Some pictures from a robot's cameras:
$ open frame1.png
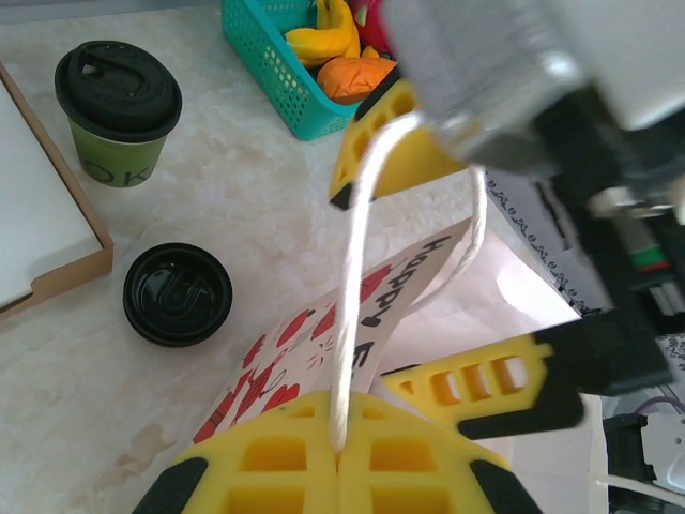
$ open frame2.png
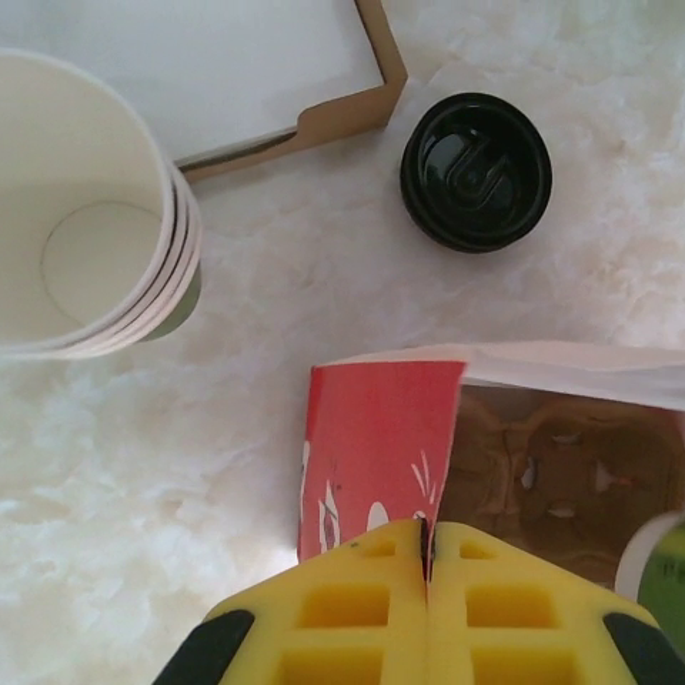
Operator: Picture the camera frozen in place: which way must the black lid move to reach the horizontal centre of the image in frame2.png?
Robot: left
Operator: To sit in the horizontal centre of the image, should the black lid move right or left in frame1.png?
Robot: right
